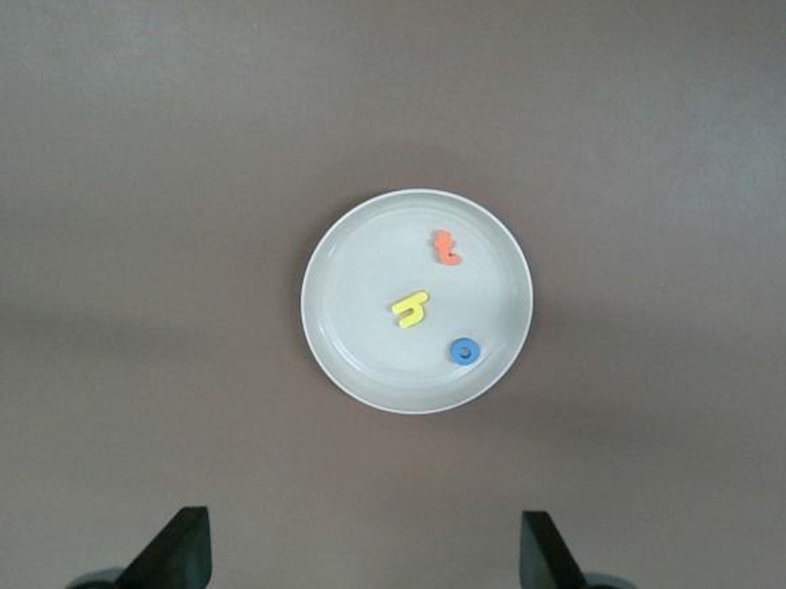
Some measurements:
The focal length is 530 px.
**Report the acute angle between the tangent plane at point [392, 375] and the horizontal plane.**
approx. 19 deg

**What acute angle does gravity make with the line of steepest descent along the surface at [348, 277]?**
approx. 80 deg

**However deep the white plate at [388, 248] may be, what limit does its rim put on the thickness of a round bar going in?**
approx. 7.4 inches

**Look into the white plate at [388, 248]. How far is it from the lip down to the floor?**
approx. 0.8 inches

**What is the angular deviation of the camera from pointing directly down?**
approx. 14 deg

